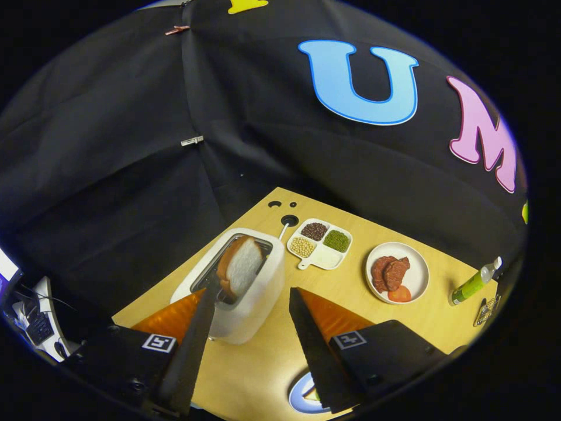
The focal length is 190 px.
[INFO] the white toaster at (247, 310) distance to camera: 23.0 centimetres
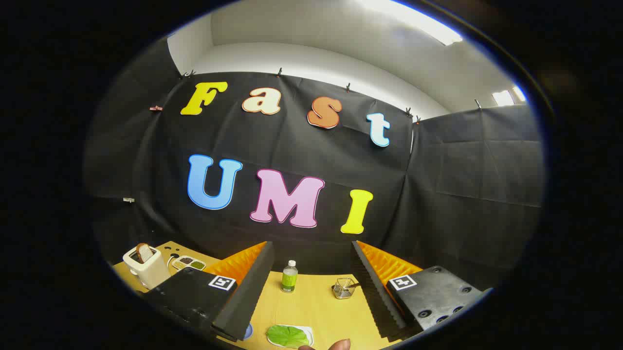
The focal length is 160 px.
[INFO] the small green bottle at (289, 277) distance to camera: 51.3 centimetres
